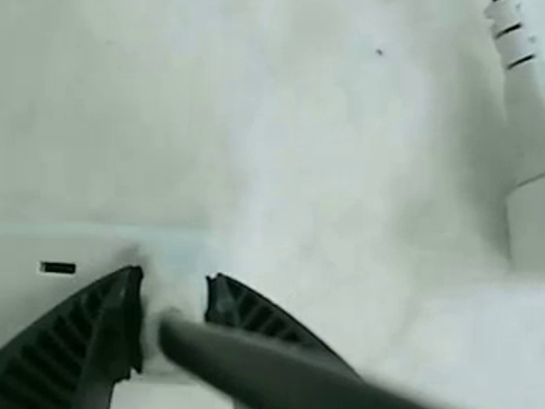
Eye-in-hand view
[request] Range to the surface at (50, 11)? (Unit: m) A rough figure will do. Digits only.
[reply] 0.16
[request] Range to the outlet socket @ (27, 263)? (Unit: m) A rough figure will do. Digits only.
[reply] 0.13
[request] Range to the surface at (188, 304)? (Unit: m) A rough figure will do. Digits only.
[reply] 0.13
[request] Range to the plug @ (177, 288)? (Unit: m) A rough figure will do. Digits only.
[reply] 0.13
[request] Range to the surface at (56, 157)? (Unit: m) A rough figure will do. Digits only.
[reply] 0.15
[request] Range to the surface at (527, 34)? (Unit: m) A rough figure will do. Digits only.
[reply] 0.16
